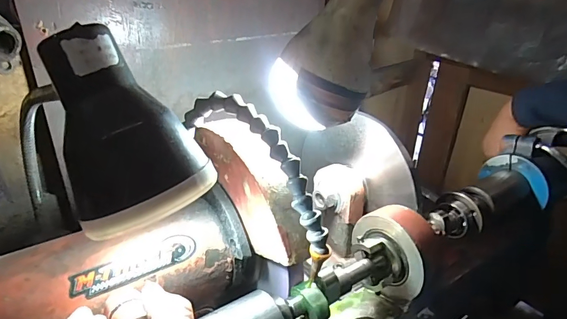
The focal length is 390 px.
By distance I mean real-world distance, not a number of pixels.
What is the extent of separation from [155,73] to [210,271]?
0.328m

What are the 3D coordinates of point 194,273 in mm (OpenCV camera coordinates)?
(-73, 93, 315)

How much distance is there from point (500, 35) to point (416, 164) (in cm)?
59.5

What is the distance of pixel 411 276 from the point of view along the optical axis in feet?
1.128

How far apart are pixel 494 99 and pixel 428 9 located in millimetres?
392

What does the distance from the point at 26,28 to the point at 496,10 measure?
0.970 meters

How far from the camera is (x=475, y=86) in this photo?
121.2 cm

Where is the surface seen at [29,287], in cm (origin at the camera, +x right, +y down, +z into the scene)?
(-17.1, 8.6, 25.6)

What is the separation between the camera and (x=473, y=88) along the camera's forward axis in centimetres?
121.8

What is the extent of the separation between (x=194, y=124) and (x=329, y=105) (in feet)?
0.355

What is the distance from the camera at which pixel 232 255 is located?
332 millimetres

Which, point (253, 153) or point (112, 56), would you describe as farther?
point (253, 153)

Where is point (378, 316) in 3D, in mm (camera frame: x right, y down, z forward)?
(85, 140, 352)

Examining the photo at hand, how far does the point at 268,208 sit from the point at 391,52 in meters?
0.904

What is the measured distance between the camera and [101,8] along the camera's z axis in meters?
0.481

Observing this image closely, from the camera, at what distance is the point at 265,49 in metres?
0.635

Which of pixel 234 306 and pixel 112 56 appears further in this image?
pixel 234 306

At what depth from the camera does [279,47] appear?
64.8 cm

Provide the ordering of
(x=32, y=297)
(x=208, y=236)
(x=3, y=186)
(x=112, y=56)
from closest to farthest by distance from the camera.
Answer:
1. (x=112, y=56)
2. (x=32, y=297)
3. (x=208, y=236)
4. (x=3, y=186)

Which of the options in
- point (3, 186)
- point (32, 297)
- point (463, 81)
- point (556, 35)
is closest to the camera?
point (32, 297)

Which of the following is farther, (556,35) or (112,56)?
(556,35)

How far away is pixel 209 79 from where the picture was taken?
23.28 inches

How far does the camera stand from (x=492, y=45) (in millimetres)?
953
